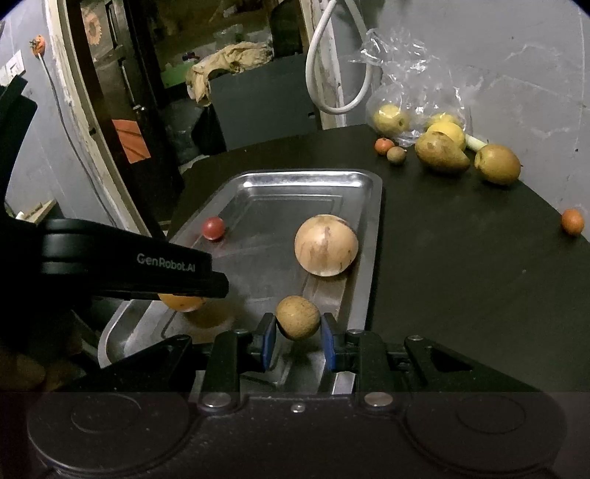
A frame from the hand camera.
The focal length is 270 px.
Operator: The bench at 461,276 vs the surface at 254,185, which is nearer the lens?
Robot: The bench at 461,276 is nearer the lens.
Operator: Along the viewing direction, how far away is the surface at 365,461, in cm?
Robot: Estimated at 3.7 centimeters.
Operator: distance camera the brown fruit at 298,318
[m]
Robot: Close to 0.138 meters.
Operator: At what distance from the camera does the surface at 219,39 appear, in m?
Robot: Looks like 1.407 meters.
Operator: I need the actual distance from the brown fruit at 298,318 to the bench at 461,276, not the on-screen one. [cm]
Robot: About 14.6 centimeters apart.
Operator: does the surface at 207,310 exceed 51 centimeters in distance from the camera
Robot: No
